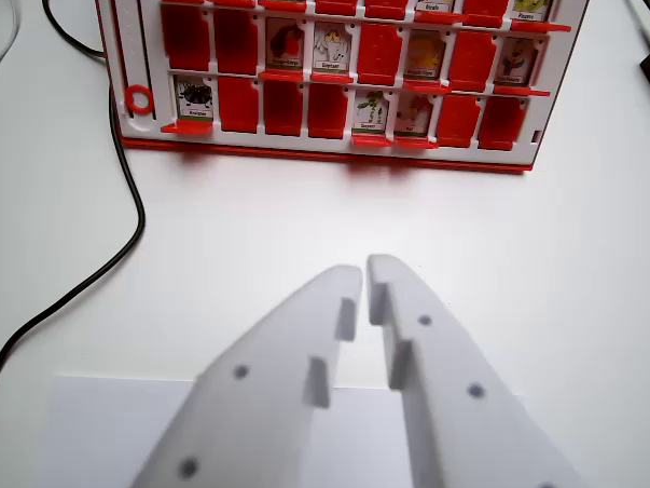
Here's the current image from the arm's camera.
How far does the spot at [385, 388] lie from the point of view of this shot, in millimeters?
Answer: approximately 239 millimeters
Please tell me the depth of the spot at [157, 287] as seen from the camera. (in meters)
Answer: approximately 0.244 meters
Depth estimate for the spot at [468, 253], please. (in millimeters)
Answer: approximately 264 millimeters
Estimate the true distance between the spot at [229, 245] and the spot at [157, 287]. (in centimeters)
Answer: approximately 5.2 centimeters
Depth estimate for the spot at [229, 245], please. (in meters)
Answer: approximately 0.256 meters
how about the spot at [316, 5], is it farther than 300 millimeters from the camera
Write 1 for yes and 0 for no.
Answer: 0
